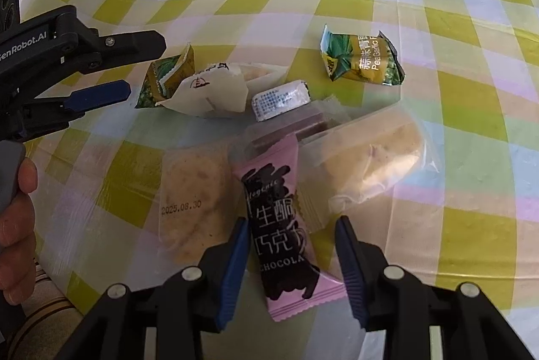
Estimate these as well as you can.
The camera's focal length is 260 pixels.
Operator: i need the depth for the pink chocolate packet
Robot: 0.11 m
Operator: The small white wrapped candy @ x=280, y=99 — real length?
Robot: 0.03 m
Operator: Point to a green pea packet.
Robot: x=360, y=59
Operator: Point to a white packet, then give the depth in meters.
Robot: x=210, y=90, 0.14 m
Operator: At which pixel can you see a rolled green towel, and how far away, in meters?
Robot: Not in the image
